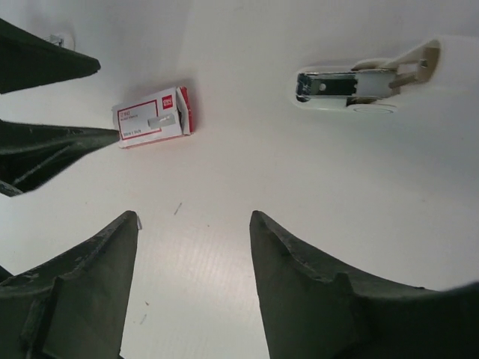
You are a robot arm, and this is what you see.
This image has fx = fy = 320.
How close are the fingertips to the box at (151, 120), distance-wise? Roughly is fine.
I'd put it at 14 cm.
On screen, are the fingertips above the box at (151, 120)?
No.
